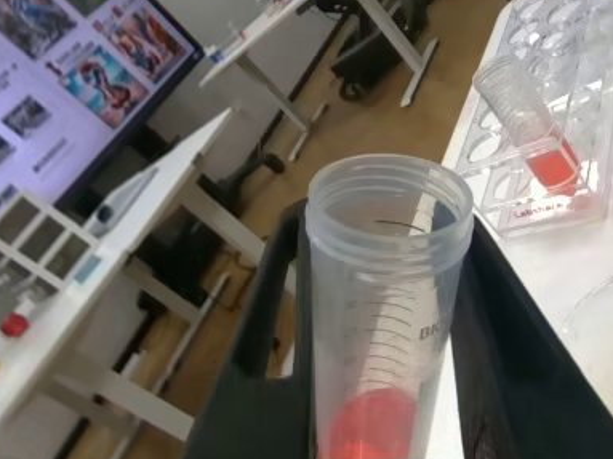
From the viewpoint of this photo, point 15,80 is 2.61m away.
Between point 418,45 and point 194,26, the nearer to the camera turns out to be point 418,45.
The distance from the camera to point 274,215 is 2.91m.
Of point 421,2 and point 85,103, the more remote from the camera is point 421,2.
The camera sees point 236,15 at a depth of 3.68m.
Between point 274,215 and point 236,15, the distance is 1.65m.
